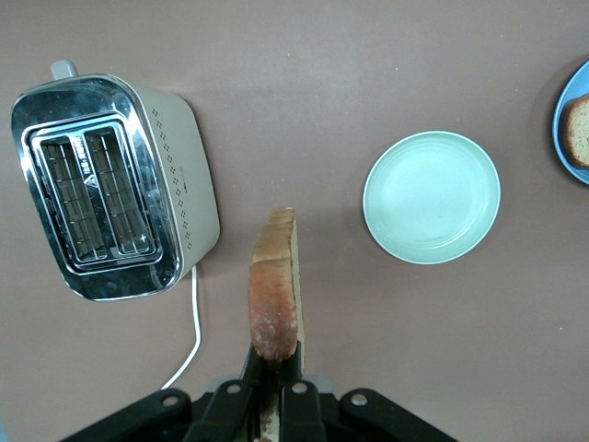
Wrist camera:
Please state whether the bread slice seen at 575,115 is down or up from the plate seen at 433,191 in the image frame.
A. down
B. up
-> B.
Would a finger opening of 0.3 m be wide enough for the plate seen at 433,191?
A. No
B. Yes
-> B.
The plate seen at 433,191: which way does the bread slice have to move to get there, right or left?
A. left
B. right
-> A.
